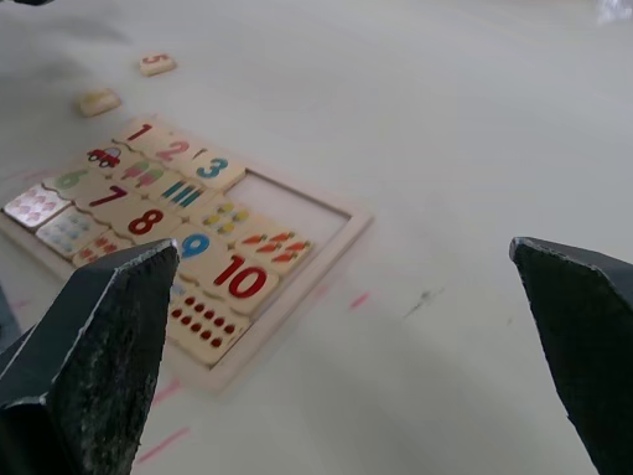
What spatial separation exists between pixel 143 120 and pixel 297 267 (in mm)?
182

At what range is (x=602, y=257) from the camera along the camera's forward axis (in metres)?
0.082

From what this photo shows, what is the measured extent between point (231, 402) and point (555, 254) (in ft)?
0.503

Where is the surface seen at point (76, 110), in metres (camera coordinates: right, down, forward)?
(-0.189, -0.099, 0.367)

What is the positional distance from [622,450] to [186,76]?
392 mm

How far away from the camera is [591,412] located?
0.080 meters

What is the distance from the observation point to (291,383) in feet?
0.680

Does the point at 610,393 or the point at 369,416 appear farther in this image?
the point at 369,416

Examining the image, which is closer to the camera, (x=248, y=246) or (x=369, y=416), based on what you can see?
(x=369, y=416)

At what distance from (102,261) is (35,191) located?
26.4 centimetres

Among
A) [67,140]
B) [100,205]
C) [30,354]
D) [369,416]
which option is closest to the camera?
[30,354]

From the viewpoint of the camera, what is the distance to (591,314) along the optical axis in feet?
0.256

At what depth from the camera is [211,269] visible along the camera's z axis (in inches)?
9.73

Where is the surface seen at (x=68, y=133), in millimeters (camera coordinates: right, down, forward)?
(-184, -77, 348)

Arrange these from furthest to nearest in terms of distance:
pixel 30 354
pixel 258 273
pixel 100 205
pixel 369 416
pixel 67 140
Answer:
pixel 67 140 → pixel 100 205 → pixel 258 273 → pixel 369 416 → pixel 30 354

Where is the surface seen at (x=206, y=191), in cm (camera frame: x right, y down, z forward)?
(-6.7, -2.8, 28.8)

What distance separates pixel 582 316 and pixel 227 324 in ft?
0.559

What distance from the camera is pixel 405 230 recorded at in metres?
0.265

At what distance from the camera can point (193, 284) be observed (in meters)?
0.241

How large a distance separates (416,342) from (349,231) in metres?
0.074

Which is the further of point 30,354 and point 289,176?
point 289,176

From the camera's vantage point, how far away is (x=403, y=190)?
0.940 feet

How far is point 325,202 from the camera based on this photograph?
0.281 meters
